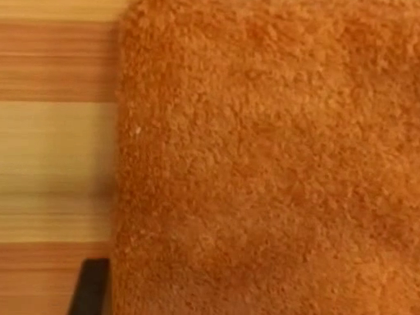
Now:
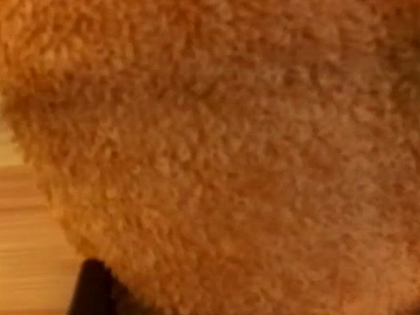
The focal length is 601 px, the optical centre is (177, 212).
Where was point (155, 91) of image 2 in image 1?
[119, 210]
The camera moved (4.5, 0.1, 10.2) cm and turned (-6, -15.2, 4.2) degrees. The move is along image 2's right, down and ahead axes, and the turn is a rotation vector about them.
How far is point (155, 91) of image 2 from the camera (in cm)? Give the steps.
In image 1: (119, 210)
Lens distortion: small
With the camera's turn undone = (119, 210) rotated by (6, 15.2, -4.2) degrees = (277, 145)
Parallax in x = 277 - 155 = 122 px
Pixels from centre = 277 - 177 = 100 px
Depth = (focal length * move right - pixels from centre * move ahead) / parallax = (601 * 4.5 - 100 * 10.2) / 122 = (2704.5 - 1020) / 122 = 1684.5 / 122 = 13.8 cm
